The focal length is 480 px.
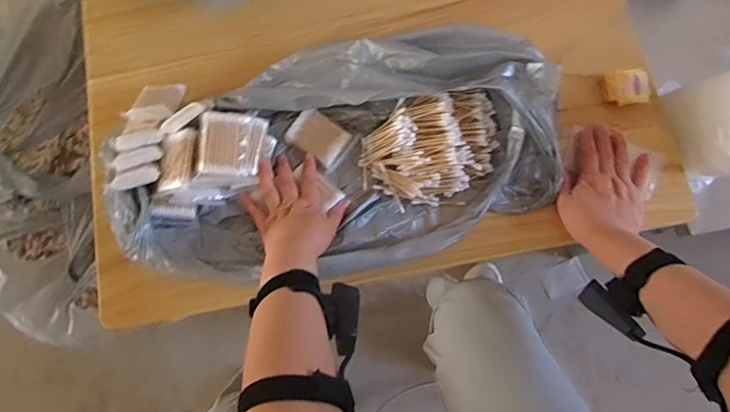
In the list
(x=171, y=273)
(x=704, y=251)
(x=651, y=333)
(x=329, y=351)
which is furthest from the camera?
(x=704, y=251)

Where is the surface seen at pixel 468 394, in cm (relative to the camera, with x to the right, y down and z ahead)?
(12.2, 22.3, 56.7)

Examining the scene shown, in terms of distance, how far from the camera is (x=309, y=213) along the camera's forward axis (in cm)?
58.9

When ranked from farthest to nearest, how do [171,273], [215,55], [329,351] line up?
[215,55]
[171,273]
[329,351]

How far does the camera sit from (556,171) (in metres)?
0.598

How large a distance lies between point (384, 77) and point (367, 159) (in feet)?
0.352

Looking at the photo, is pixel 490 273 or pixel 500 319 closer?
pixel 500 319

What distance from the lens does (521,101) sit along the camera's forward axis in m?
0.562

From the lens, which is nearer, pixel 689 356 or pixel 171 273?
pixel 689 356

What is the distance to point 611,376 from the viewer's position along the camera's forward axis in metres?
1.060

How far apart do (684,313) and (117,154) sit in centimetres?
65.8

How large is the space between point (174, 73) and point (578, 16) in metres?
0.619

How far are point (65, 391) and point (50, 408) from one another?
64 millimetres

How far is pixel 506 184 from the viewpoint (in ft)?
2.046

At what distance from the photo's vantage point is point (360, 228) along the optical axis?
61.5 centimetres

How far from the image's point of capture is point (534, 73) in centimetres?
58.0

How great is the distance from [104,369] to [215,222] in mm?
718

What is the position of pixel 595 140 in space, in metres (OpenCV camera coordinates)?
(0.307, -0.087, 0.638)

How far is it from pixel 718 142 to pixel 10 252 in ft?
3.754

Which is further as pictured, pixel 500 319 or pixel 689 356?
pixel 500 319

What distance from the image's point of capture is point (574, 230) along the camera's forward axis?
59.6 cm

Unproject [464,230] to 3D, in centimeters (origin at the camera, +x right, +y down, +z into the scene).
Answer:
(12.5, 3.0, 60.3)

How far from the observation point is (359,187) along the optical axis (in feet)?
2.074
